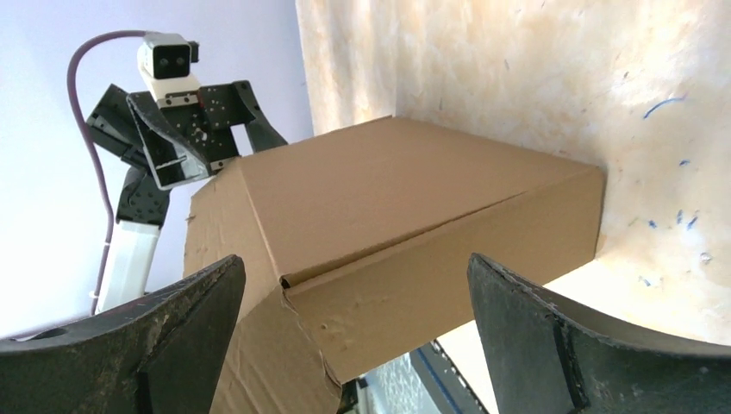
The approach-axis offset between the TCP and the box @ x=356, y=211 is 44 mm.
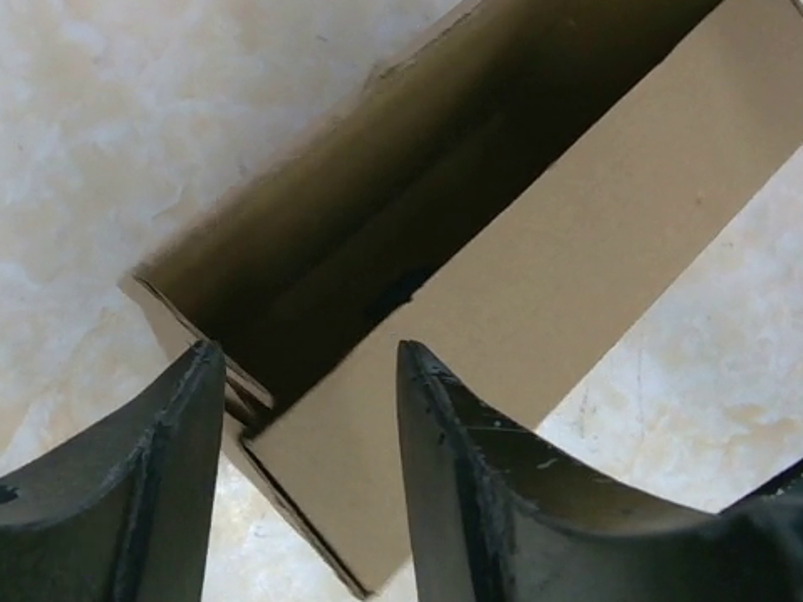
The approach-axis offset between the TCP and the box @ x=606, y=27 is 208 mm.
